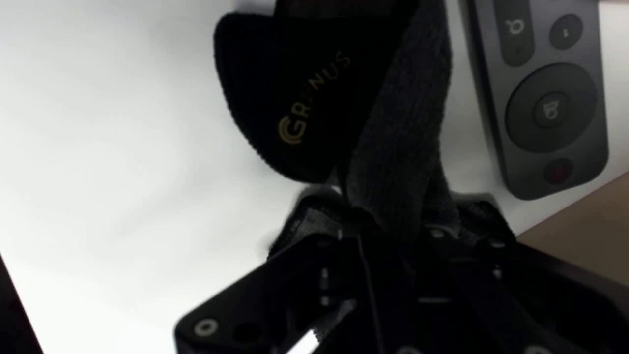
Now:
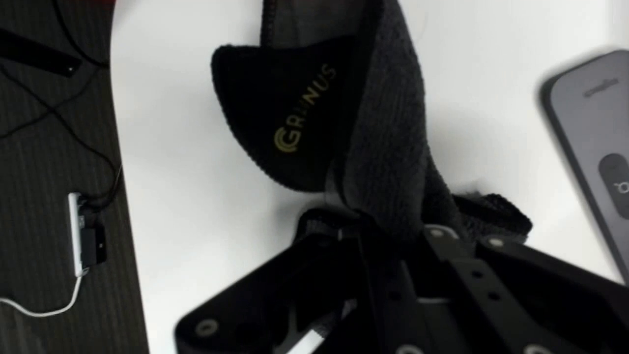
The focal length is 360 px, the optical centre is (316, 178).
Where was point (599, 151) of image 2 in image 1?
out of view
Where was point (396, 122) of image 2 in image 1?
moved
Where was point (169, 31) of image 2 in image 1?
out of view
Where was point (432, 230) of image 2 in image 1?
on the gripper
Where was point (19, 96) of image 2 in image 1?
out of view
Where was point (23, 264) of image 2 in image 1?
out of view
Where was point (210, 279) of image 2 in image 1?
[32, 114]
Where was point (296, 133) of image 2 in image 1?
moved
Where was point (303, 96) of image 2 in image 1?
moved
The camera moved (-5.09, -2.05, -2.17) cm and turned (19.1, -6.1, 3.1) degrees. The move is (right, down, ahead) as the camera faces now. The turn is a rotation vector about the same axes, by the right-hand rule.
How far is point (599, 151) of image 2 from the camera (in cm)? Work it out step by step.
Same point in image 1: out of view, so can't triangulate
Estimated depth ≈ 17.2 cm
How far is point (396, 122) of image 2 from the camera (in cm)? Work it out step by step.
Same point in image 1: it moved, so can't triangulate
Estimated depth ≈ 11.3 cm
